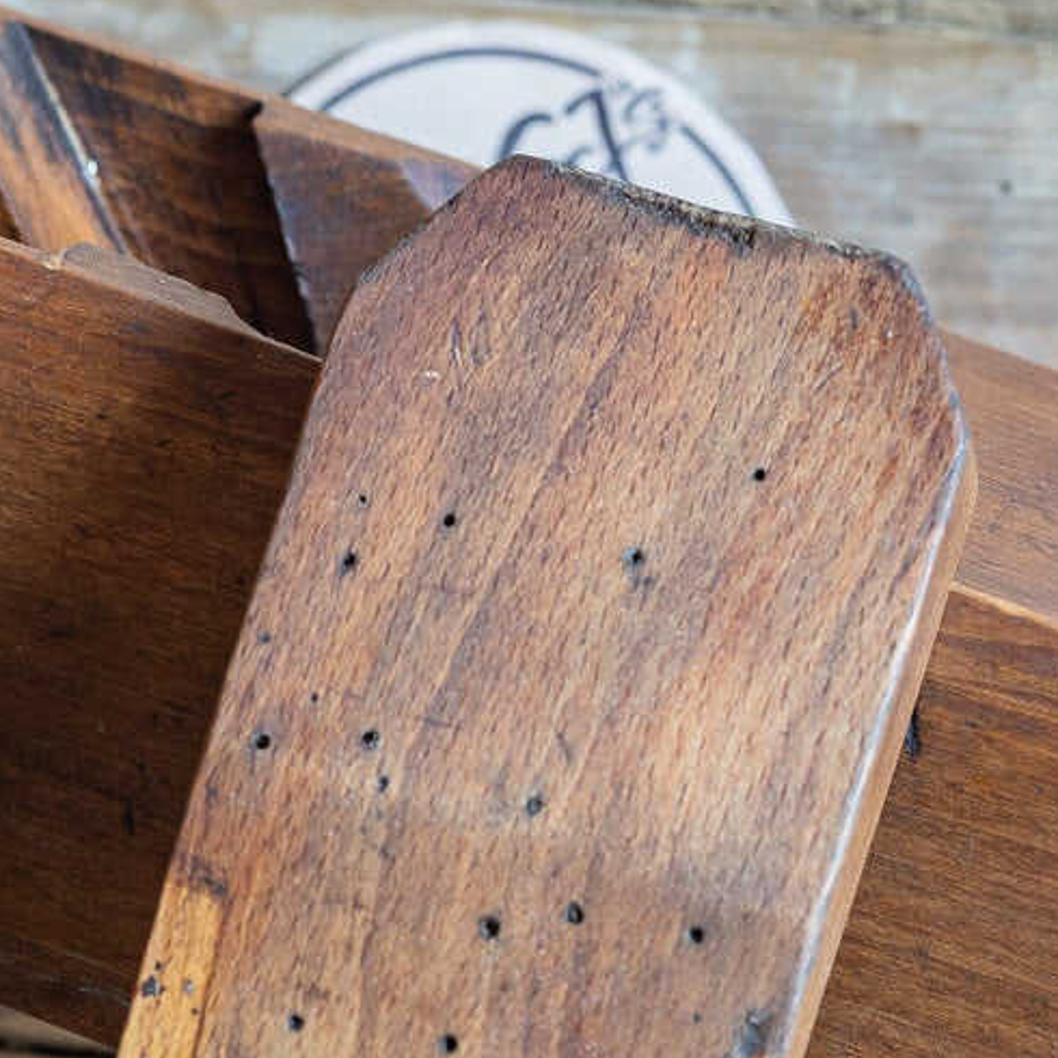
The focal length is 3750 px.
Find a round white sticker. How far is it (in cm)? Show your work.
Pixel: (545, 109)
Opposite edges: (314, 72), (763, 165)
Apparent size = sqrt((763 - 314)**2 + (165 - 72)**2) = 459 px
True size ~ 6.7 cm
Depth = focal length * true size / apparent size = 3750 * 6.7 / 459 = 54.7 cm
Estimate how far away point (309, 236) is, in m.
0.452
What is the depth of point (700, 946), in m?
0.358
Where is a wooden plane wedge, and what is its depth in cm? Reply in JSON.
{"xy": [519, 847], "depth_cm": 36.3}
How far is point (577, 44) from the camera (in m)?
0.550
